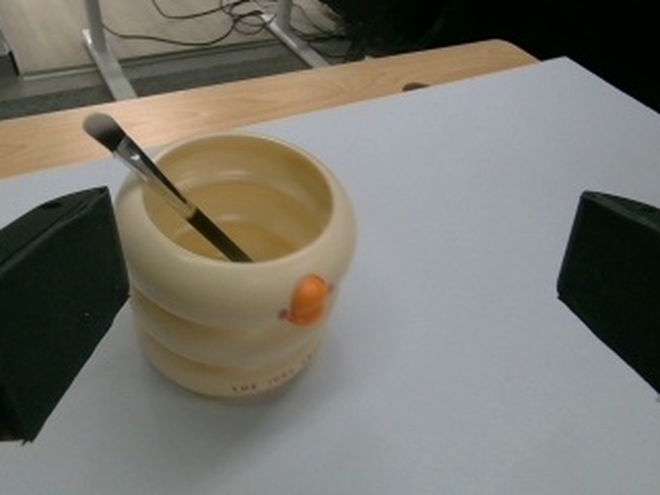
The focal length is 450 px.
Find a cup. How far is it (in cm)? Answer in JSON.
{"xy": [227, 316], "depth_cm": 16.1}
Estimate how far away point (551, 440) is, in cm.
24.0
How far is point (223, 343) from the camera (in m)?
0.177
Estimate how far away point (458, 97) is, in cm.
48.1
